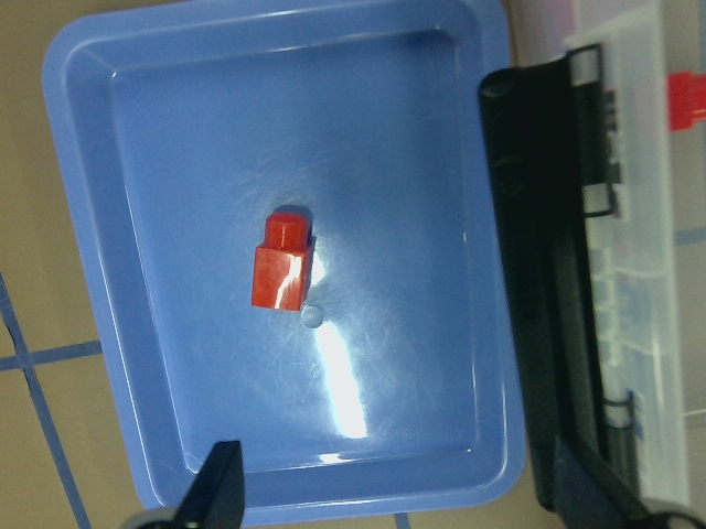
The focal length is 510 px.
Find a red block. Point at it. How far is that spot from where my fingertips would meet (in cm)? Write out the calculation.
Where the fingertips would meet: at (395, 449), depth ≈ 16.0 cm
Red block: at (280, 274), depth ≈ 30.7 cm
Ahead = object depth - fingertip depth = 30.7 - 16.0 = 14.7 cm
Right of the fingertips ≈ -5.8 cm
Down from the fingertips ≈ -5.2 cm
Straight-line distance = √(ahead² + right² + down²) = √(14.7² + (-5.8)² + (-5.2)²) = 16.6 cm
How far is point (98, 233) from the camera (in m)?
0.31
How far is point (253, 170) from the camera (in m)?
0.33
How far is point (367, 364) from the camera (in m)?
0.35
